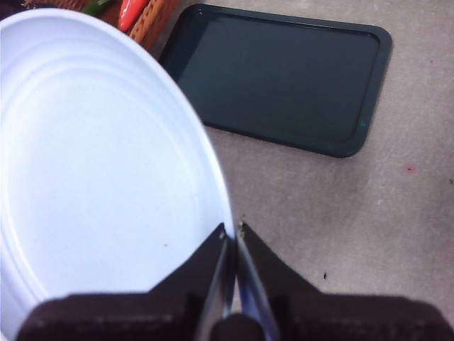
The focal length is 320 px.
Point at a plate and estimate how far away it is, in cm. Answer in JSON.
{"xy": [114, 191], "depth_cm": 17.0}
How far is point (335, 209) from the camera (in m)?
0.32
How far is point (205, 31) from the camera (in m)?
0.42
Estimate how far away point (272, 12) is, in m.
0.41
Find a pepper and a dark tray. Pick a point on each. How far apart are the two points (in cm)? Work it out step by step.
Pepper: at (128, 15), depth ≈ 40.3 cm
Dark tray: at (291, 81), depth ≈ 37.3 cm
Offset in the image plane ≈ 21.8 cm
Depth offset = 40.3 − 37.3 = 3.0 cm
Total distance = √(offset in the image plane² + depth offset²) = √(21.8² + 3.0²) = 22.0 cm
